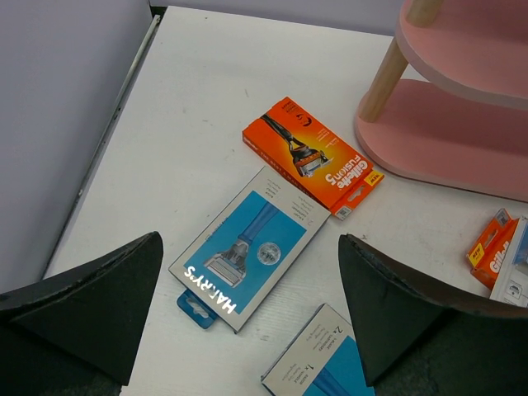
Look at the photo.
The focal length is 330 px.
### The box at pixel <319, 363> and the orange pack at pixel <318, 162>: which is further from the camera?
The orange pack

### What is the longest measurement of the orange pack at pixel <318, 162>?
Approximately 19.4 cm

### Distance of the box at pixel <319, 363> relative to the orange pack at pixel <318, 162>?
Approximately 25.8 cm

